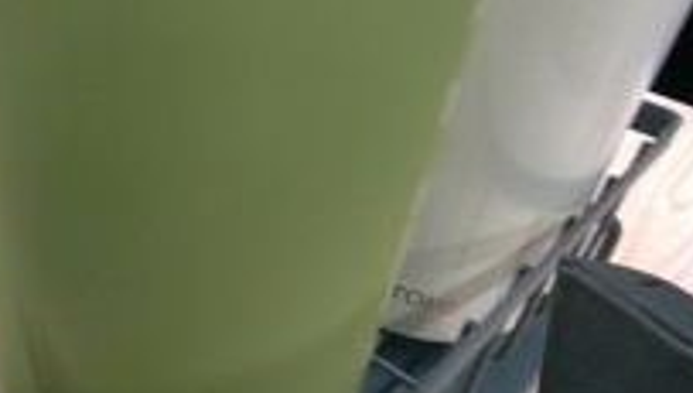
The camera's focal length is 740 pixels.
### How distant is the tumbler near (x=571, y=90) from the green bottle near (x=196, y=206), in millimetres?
120

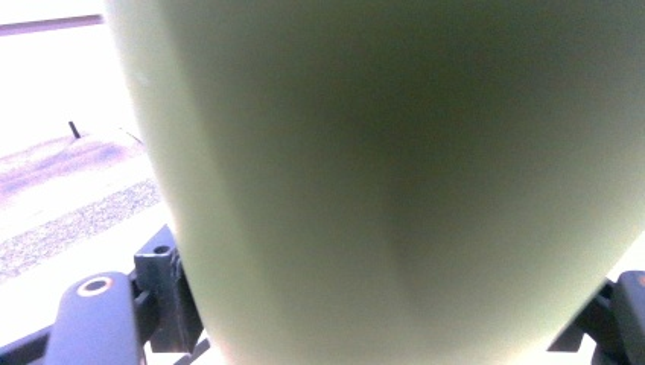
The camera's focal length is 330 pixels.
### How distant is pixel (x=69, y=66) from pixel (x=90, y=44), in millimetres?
117

